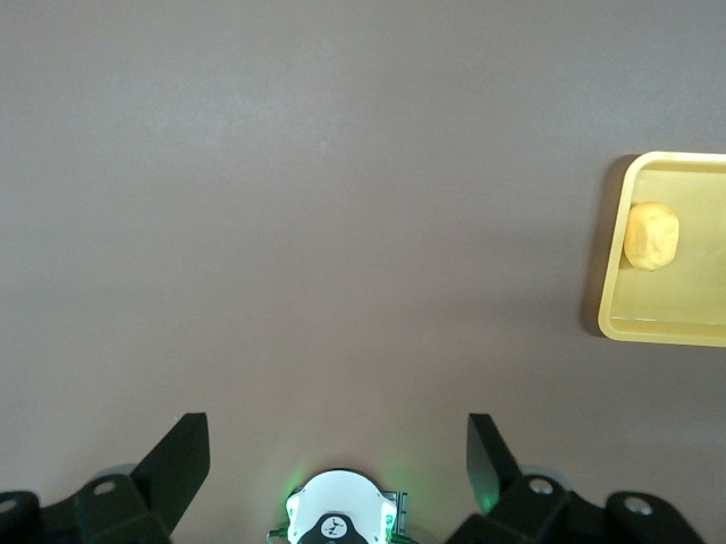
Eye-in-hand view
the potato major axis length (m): 0.089
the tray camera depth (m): 0.635
